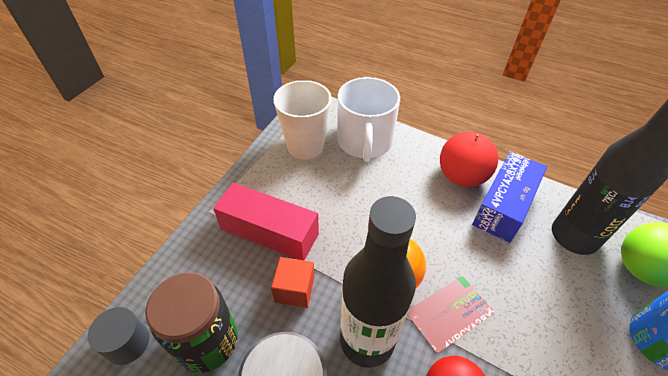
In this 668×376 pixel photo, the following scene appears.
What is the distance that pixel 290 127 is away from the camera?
1.823ft

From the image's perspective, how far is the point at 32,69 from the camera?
230.9 cm

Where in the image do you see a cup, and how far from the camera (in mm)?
(303, 128), 551 mm

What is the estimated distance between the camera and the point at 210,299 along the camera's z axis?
1.209ft

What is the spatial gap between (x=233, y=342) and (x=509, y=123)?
196.5cm

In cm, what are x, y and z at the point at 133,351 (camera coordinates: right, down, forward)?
(-20.4, 16.6, 41.9)

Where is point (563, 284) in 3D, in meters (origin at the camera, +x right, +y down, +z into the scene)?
(0.271, 0.114, 0.487)

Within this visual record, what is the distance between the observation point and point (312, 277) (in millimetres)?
473

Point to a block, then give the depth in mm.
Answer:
(268,221), 485 mm

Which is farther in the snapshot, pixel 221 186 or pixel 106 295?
pixel 106 295

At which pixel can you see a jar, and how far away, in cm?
[191,322], 35.5 cm

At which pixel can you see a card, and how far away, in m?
(449, 313), 0.462 m

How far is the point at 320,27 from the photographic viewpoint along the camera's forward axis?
2616 millimetres

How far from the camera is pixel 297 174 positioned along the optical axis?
592mm

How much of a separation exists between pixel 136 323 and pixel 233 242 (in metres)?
0.146

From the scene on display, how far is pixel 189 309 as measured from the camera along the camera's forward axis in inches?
14.27

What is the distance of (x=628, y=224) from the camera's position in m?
0.542

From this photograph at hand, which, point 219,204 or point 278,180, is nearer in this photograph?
point 219,204

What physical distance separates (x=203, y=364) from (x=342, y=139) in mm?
351

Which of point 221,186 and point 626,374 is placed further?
point 221,186

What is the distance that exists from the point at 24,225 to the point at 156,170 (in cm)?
54.0
